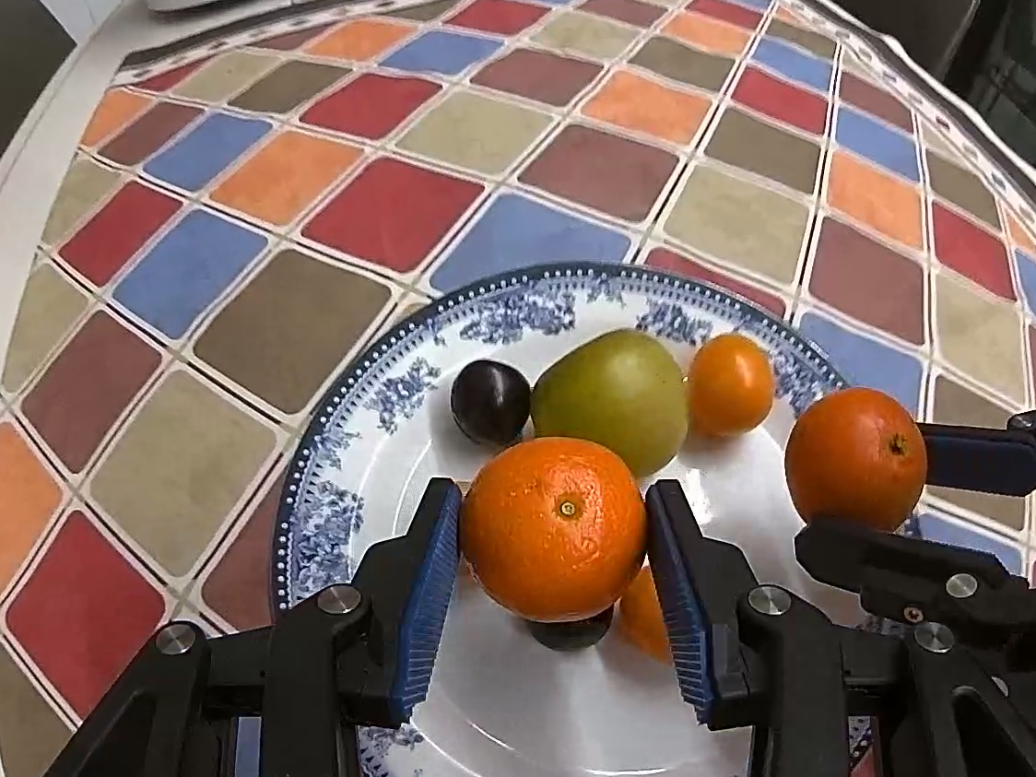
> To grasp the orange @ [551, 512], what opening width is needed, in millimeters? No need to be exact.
The orange @ [551, 512]: about 37 mm.
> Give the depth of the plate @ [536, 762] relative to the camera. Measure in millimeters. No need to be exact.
Approximately 132 mm.
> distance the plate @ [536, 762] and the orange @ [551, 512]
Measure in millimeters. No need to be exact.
Around 93 mm, point to point.
